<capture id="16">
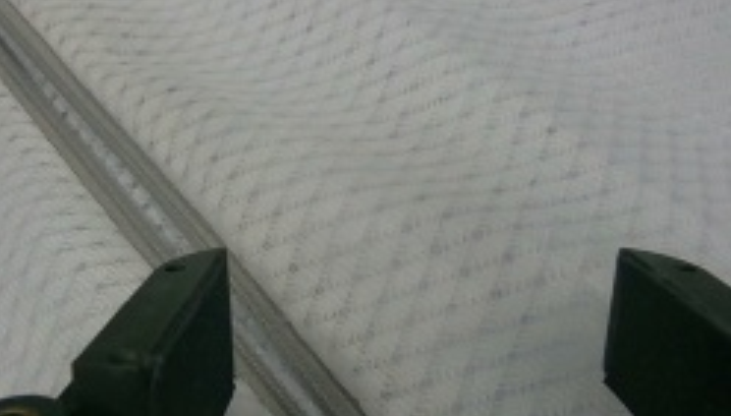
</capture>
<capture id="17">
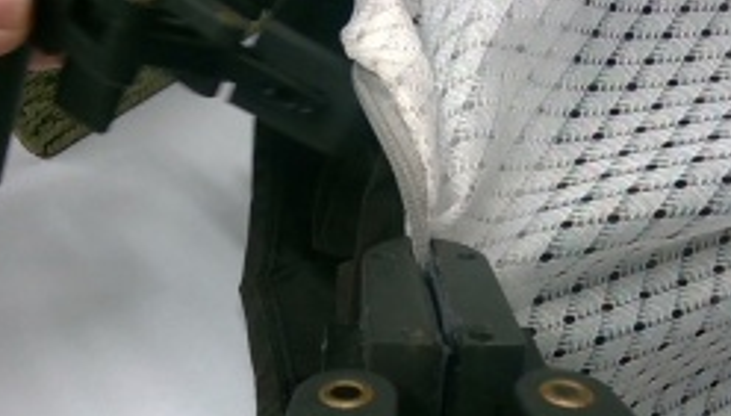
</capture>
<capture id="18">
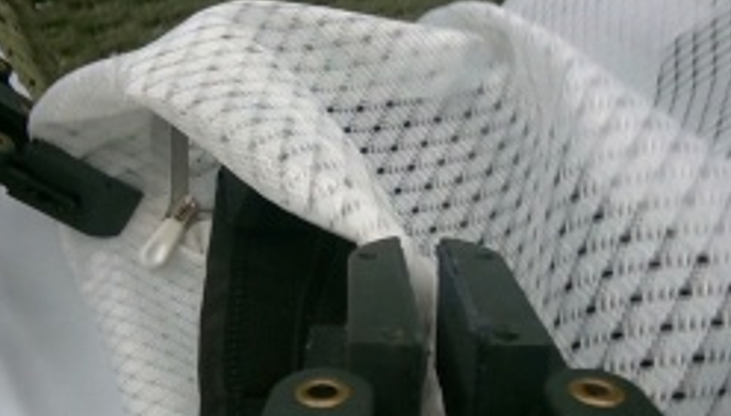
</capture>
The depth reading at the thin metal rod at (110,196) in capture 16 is 6.0 inches.
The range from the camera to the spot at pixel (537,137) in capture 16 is 6.1 inches.
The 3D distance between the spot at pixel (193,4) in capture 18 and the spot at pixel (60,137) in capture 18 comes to 4.0 inches.
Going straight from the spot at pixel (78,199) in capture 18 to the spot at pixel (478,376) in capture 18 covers 7.4 inches.
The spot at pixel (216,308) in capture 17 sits 9.6 inches from the camera.
